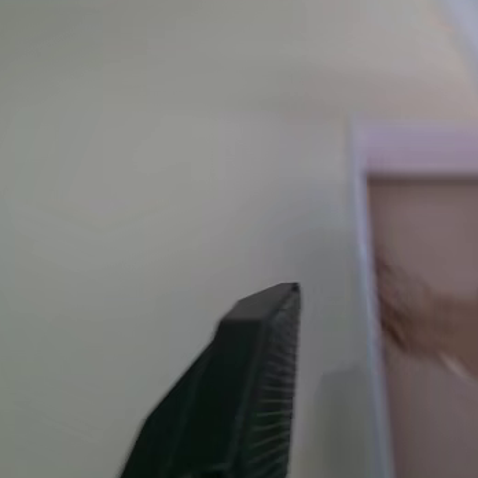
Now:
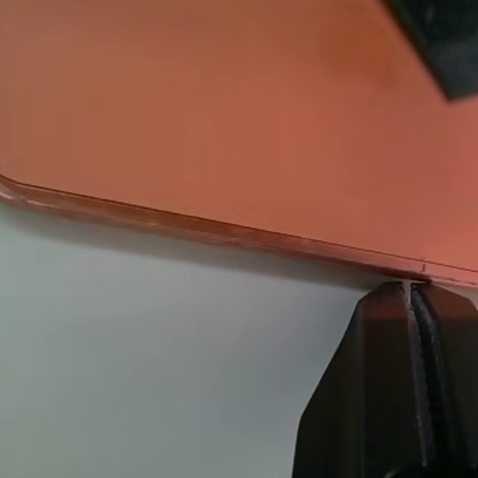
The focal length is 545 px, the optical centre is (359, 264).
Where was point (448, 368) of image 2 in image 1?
on the gripper
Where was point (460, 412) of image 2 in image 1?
on the gripper
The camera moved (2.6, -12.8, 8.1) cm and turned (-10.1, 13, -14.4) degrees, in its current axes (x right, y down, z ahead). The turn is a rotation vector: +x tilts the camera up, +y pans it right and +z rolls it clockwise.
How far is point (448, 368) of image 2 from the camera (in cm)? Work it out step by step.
Match in image 1: it moves with the camera, so can't triangulate
Estimated depth ≈ 6.7 cm
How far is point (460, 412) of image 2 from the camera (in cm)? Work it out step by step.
Match in image 1: it moves with the camera, so can't triangulate
Estimated depth ≈ 6.2 cm
